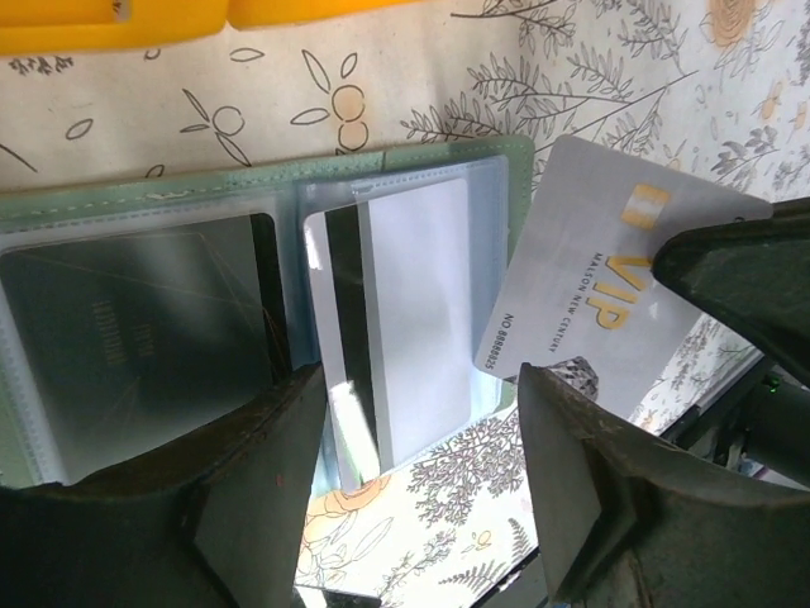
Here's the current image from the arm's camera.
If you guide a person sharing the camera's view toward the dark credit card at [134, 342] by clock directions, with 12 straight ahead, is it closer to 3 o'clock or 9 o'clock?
9 o'clock.
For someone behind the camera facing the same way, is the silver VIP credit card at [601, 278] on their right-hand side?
Yes.
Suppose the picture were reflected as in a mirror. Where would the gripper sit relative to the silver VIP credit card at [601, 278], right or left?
Right.
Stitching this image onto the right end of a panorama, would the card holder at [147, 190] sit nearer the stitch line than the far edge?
Yes.
